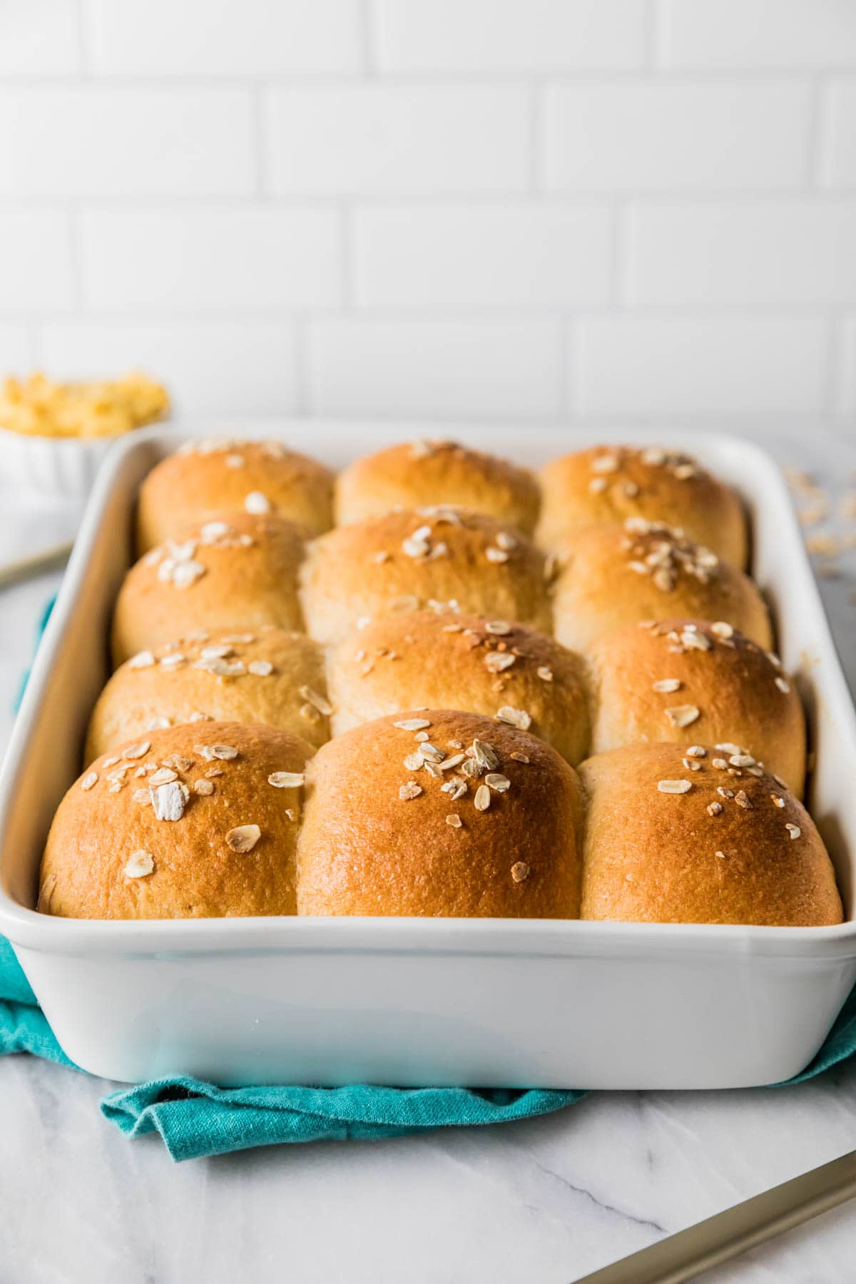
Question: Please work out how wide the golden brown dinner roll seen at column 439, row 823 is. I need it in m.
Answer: 0.073m.

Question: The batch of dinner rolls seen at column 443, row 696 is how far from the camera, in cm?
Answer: 63.9cm.

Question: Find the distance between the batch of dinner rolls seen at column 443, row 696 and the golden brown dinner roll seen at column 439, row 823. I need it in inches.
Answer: 3.4in.

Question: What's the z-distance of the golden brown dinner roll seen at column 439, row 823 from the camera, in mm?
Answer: 560mm.

